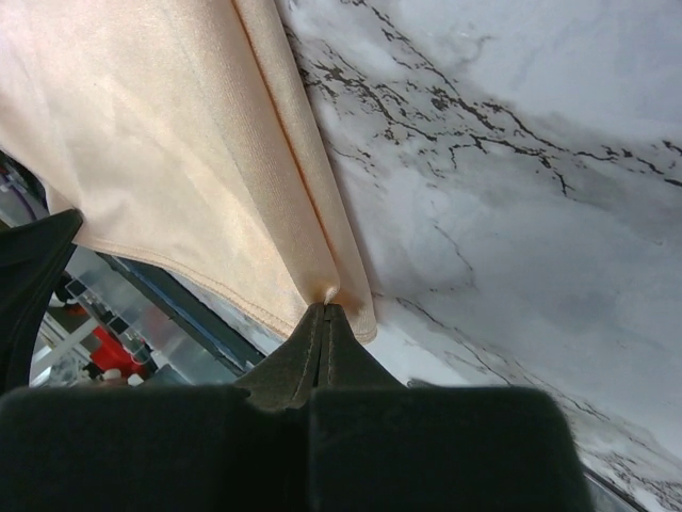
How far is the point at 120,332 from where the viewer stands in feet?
2.649

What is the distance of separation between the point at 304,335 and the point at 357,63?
0.067 metres

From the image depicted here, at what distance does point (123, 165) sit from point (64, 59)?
1.88 inches

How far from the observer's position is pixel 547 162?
80 millimetres

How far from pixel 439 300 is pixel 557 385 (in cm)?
4.3

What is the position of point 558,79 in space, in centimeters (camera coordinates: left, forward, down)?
(-3.6, 6.9, -3.0)

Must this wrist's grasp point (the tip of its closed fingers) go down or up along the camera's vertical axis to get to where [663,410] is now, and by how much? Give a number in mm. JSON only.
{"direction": "down", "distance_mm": 19}

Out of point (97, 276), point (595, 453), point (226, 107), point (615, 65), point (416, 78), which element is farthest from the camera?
point (97, 276)

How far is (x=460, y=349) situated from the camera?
14.4 centimetres

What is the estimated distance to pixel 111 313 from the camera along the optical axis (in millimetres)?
887

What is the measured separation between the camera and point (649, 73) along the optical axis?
0.201ft

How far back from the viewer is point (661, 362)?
3.77 inches

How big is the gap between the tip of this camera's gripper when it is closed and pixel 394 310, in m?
0.025

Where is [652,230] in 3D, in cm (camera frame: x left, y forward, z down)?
(-5.7, 7.7, -0.5)

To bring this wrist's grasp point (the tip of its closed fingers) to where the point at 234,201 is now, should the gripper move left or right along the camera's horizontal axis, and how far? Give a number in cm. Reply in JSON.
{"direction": "left", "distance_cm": 3.4}

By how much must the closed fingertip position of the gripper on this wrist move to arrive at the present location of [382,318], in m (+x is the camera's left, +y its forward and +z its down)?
(-0.021, 0.015, 0.004)

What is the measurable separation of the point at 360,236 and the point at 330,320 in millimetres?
30

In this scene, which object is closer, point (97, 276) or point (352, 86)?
point (352, 86)

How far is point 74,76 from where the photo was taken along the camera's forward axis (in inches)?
6.79

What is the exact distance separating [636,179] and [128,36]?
0.146 metres

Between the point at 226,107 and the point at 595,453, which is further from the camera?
the point at 595,453

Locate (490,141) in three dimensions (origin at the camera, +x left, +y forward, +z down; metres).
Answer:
(-0.030, 0.085, -0.024)

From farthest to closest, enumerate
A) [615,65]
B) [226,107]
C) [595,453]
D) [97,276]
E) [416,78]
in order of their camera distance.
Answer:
[97,276] > [595,453] > [226,107] > [416,78] > [615,65]

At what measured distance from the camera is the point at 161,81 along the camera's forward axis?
0.137m

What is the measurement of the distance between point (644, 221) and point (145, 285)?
1.378 feet

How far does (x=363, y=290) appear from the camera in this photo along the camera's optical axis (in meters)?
0.149

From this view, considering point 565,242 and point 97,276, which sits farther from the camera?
point 97,276
